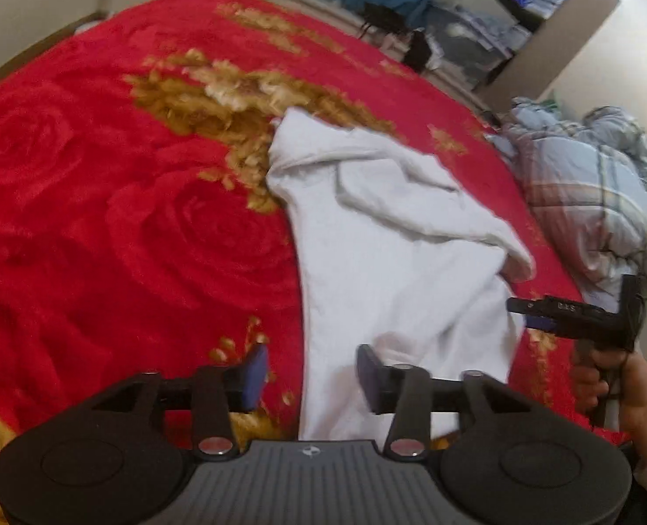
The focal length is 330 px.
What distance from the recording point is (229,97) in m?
0.408

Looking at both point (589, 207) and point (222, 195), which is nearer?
point (222, 195)

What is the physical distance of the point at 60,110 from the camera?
23.8 cm

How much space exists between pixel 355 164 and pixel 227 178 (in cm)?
16.2

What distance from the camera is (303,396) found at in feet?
0.690

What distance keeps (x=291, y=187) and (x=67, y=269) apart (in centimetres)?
22.1

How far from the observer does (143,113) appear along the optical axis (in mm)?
300

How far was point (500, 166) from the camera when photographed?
1.148m

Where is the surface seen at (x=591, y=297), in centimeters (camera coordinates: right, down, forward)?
(93.3, 11.0, 84.5)

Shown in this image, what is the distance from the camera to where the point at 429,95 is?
1.231 meters

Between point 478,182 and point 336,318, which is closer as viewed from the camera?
point 336,318

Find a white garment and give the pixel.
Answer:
(392, 251)

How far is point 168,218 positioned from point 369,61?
3.712 feet

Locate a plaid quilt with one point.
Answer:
(593, 208)

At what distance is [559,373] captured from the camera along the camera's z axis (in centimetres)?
45.8

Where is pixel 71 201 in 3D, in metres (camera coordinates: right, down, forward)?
(-0.199, -0.051, 0.199)

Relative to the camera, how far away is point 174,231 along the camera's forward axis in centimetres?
23.8

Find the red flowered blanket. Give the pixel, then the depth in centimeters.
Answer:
(102, 208), 21.3 centimeters

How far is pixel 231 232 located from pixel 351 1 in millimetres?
2564

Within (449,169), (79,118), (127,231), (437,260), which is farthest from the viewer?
(449,169)
